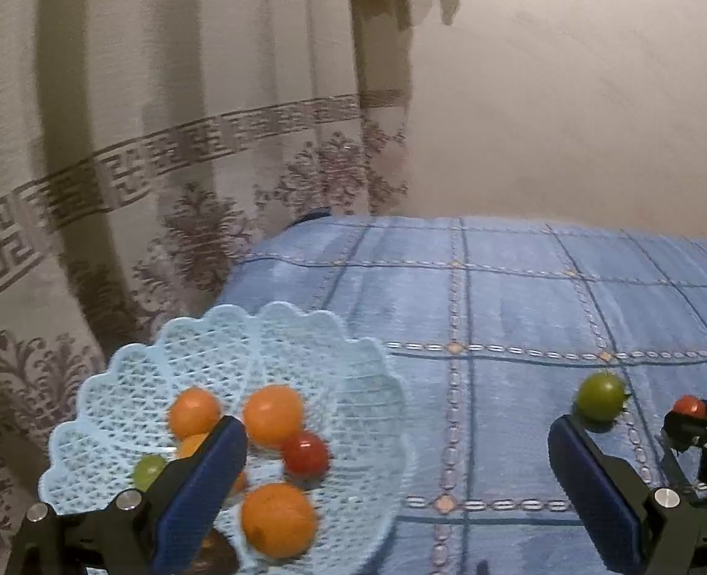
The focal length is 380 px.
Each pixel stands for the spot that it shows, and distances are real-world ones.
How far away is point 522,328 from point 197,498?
0.280m

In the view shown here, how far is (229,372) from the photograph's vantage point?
25.9cm

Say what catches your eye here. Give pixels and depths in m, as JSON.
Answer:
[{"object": "small red tomato", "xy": [305, 453], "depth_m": 0.186}]

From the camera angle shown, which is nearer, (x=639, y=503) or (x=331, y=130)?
(x=639, y=503)

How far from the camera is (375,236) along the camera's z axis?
0.478 metres

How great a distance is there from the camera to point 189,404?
0.213 metres

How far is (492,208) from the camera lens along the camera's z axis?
1094mm

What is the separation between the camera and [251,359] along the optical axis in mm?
260

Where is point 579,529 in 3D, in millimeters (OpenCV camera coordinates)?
(118, 129, 144)

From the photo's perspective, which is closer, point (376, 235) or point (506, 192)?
point (376, 235)

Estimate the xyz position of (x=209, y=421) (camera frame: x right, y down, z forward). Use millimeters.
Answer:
(-92, 81, 213)

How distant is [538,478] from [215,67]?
482 millimetres

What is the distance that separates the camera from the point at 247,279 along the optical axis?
397mm

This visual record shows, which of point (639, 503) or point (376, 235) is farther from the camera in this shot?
point (376, 235)

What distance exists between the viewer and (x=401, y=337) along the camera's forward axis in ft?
0.976

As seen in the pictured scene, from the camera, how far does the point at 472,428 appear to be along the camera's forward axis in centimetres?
21.7

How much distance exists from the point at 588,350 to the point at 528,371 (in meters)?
0.064

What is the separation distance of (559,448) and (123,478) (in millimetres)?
240
